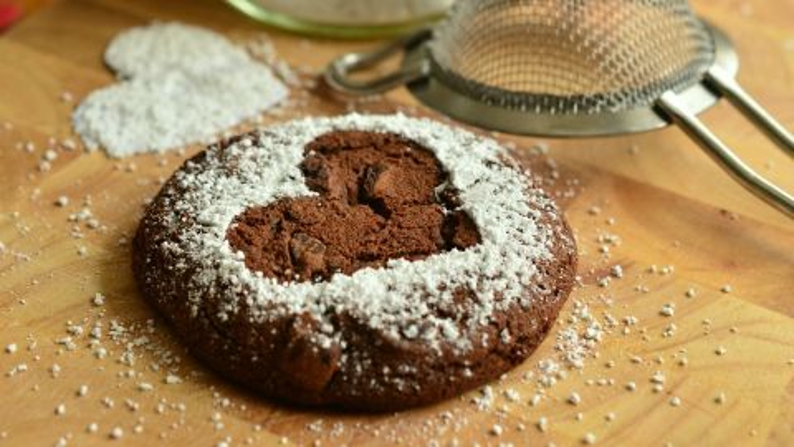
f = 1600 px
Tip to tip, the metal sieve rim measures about 7.2 cm.
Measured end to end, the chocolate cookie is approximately 8.9 cm.
